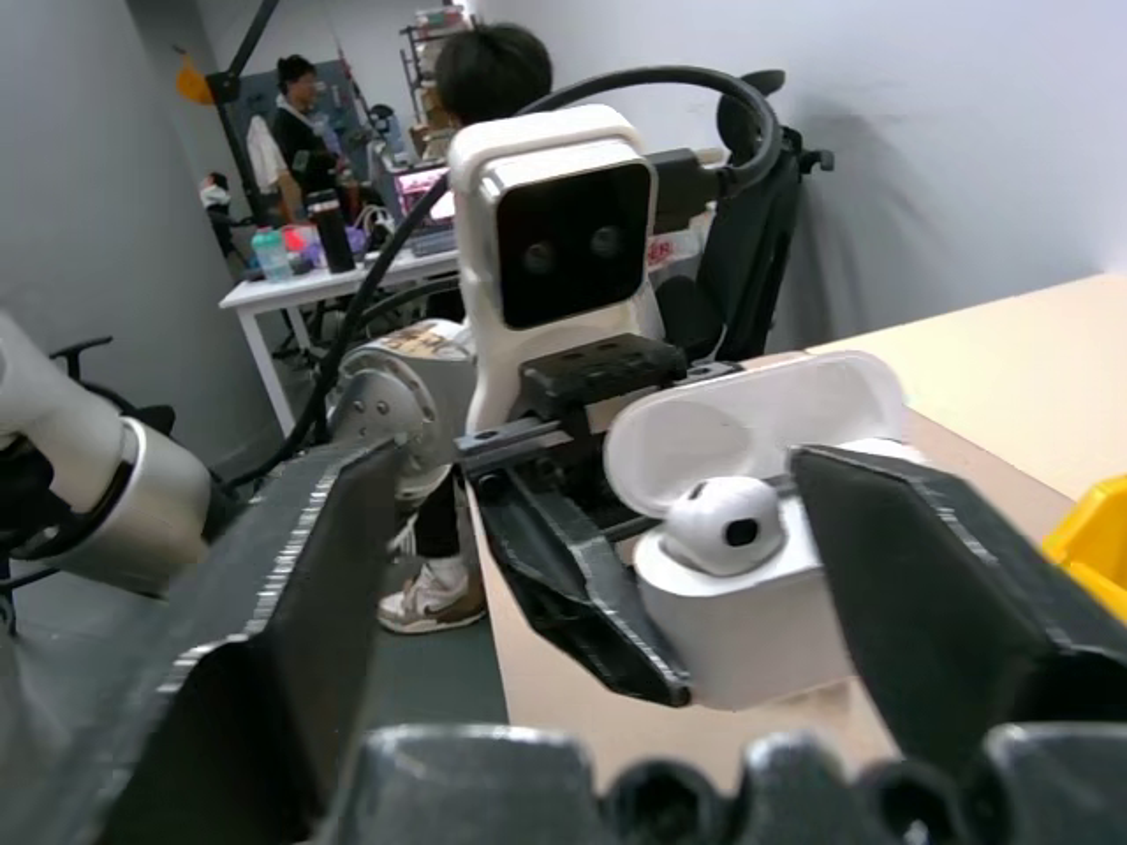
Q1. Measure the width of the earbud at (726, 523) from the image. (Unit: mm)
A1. Around 17 mm, I'd say.

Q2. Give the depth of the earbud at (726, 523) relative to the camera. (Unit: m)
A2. Maybe 0.100 m.

